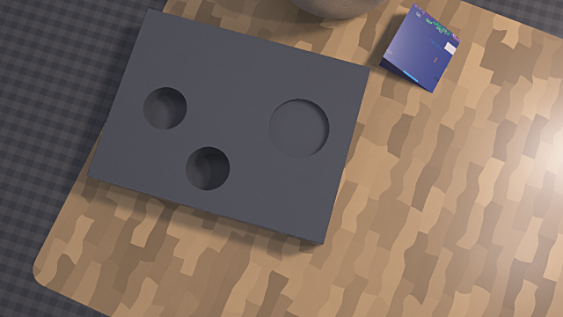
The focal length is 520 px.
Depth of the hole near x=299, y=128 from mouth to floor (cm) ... 0.5 cm
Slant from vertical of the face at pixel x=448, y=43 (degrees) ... 69°
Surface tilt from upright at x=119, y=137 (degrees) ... 90°
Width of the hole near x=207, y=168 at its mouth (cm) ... 3.1 cm
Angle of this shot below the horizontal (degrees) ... 79°
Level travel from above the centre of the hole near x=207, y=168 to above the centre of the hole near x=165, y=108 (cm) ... 5.5 cm
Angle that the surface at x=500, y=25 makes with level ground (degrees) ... 0°
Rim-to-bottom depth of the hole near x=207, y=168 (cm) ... 2.6 cm
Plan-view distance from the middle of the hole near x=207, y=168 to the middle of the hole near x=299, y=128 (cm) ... 7.1 cm
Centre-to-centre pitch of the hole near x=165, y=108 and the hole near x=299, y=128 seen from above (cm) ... 9.8 cm
